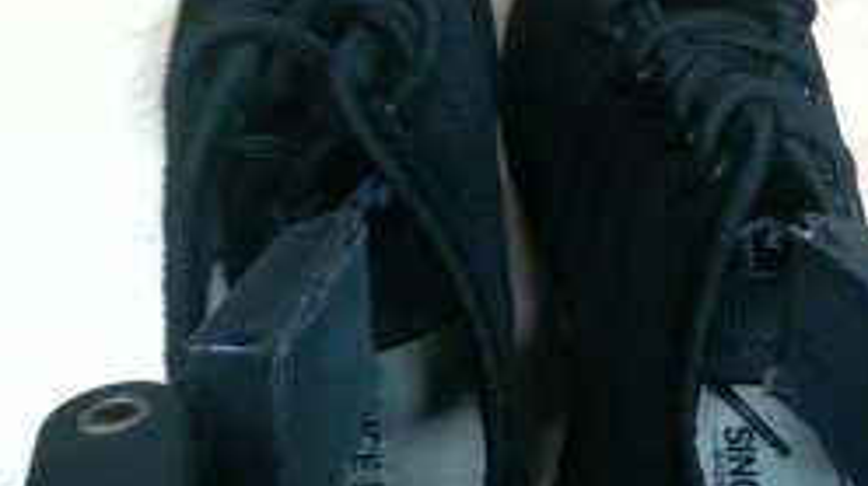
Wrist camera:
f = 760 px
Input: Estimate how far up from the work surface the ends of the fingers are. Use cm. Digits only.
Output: 12.1
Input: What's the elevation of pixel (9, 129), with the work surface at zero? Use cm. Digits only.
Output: 0.0
